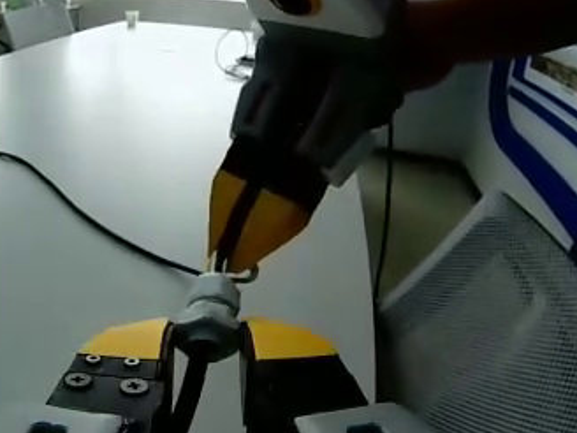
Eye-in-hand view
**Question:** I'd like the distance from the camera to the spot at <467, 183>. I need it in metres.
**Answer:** 2.480 m.

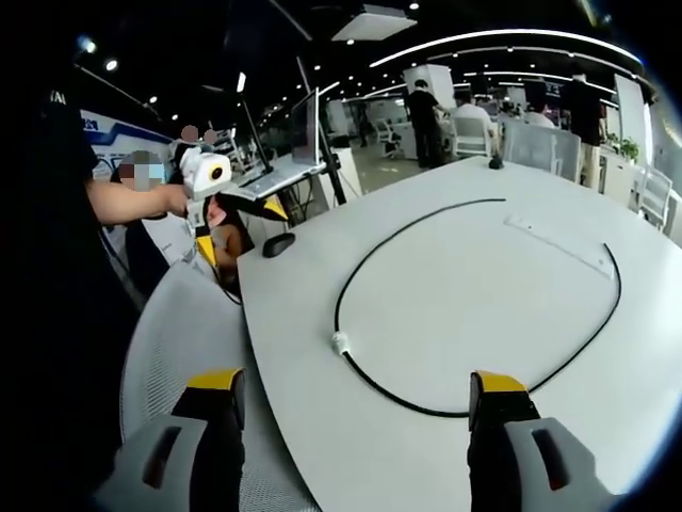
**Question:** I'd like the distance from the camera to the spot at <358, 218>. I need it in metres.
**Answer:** 0.596 m.

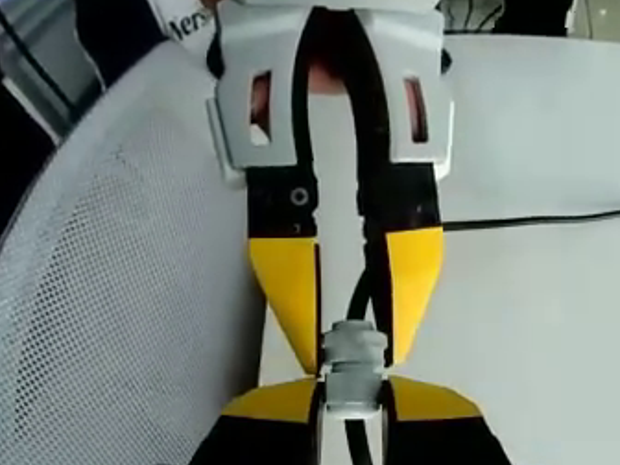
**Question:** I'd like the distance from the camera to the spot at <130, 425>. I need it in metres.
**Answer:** 0.210 m.

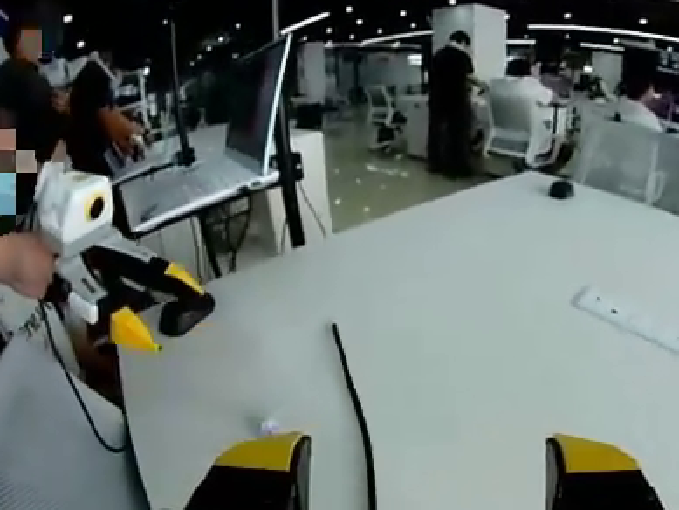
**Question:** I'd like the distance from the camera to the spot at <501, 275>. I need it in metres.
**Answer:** 0.533 m.

